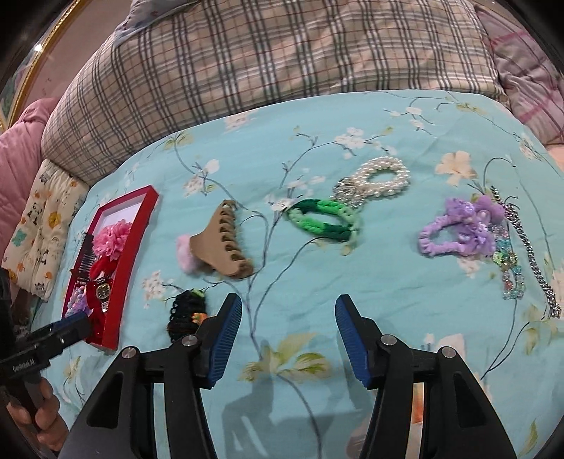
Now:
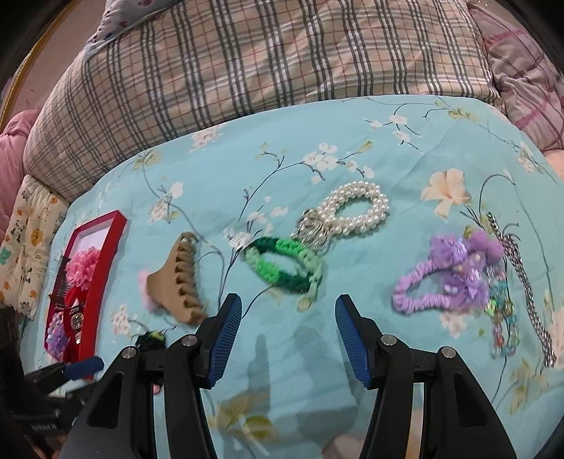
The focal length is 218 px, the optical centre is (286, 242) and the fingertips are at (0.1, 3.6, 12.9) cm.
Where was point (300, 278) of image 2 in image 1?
[342, 228]
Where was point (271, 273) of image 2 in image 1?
[316, 226]
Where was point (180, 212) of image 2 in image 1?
[217, 185]
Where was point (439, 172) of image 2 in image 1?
[449, 153]
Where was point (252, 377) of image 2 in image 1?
[302, 317]
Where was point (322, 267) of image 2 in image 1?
[359, 220]
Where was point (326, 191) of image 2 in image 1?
[358, 164]
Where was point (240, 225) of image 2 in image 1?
[281, 192]
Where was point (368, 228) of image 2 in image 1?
[394, 191]
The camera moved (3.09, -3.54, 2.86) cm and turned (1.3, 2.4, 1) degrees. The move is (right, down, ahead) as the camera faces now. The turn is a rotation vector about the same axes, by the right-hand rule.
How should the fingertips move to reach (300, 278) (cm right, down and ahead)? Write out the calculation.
In image 1: (342, 228)
Lens distortion: small
With the camera's turn undone = (342, 228) rotated by (-1.3, -2.4, -1) degrees = (332, 232)
Disparity in y = 232 − 278 = -46 px
Pixels from centre = 232 − 242 = -10 px
Depth = (focal length × move down − pixels from centre × move ahead) / disparity = (218 × (-3.54) − (-10) × 2.86) / (-46) = (-771.72 − (-28.6)) / (-46) = -743.12 / (-46) = 16.2 cm
Right of the camera = (x − centre x) × depth / focal length = (300 − 286) × 16.2 / 218 = 1.0 cm
Down from the camera = (y − centre y) × depth / focal length = (278 − 242) × 16.2 / 218 = 2.7 cm
From the fingertips = (right, down, depth) − fingertips = (1.0, 2.7, 16.2) − (0.1, 3.6, 12.9) = (0.9, -0.9, 3.3) cm
Between the fingers? no
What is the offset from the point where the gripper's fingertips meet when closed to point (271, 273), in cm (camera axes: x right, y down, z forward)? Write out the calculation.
In image 1: (316, 226)
Lens distortion: small
With the camera's turn undone = (316, 226) rotated by (-1.3, -2.4, -1) degrees = (306, 231)
Disparity in y = 231 − 273 = -42 px
Pixels from centre = 231 − 242 = -11 px
Depth = (focal length × move down − pixels from centre × move ahead) / disparity = (218 × (-3.54) − (-11) × 2.86) / (-42) = (-771.72 − (-31.46)) / (-42) = -740.26 / (-42) = 17.6 cm
Right of the camera = (x − centre x) × depth / focal length = (271 − 286) × 17.6 / 218 = -1.2 cm
Down from the camera = (y − centre y) × depth / focal length = (273 − 242) × 17.6 / 218 = 2.5 cm
From the fingertips = (right, down, depth) − fingertips = (-1.2, 2.5, 17.6) − (0.1, 3.6, 12.9) = (-1.3, -1.1, 4.7) cm
Between the fingers? no
